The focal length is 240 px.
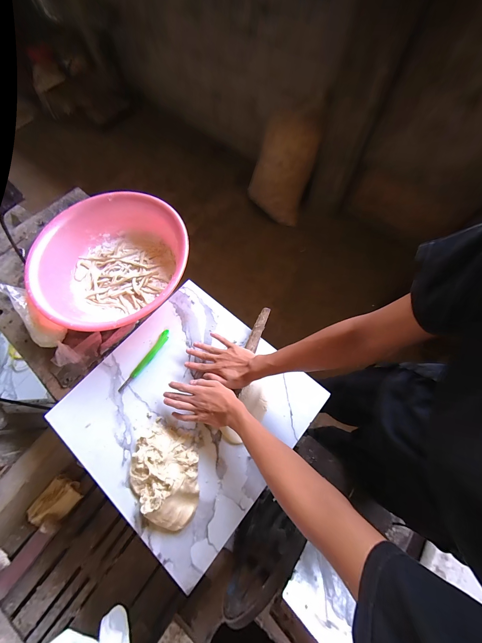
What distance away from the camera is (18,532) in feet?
2.72

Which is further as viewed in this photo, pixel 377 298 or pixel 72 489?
pixel 377 298

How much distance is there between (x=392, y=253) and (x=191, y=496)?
6.011 feet

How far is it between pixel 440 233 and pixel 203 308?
1.69 m

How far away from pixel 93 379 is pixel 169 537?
39.3 cm

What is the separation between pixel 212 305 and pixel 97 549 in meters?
0.90

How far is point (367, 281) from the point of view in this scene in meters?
1.85

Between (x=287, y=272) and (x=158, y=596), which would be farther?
(x=287, y=272)

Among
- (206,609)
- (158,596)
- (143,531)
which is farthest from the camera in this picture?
(158,596)

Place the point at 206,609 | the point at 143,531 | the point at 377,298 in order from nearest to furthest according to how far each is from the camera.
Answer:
the point at 143,531 → the point at 206,609 → the point at 377,298

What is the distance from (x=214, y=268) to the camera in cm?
199.8

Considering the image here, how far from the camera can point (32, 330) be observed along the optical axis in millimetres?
612

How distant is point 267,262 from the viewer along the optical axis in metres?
1.98

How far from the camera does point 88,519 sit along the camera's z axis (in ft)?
2.70

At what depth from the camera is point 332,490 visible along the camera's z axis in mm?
320

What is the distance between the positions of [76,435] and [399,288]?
202.9 cm

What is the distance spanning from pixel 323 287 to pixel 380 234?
52.9 cm

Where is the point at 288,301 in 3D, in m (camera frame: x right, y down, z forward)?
(0.404, -0.166, 2.041)

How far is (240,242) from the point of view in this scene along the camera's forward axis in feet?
6.52

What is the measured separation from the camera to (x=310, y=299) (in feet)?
6.61

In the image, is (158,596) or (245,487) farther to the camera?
(158,596)

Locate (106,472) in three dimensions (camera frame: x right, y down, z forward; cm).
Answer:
(-30.1, 33.7, 54.0)

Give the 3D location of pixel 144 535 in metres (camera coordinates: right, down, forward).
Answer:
(-0.199, 0.442, 0.499)
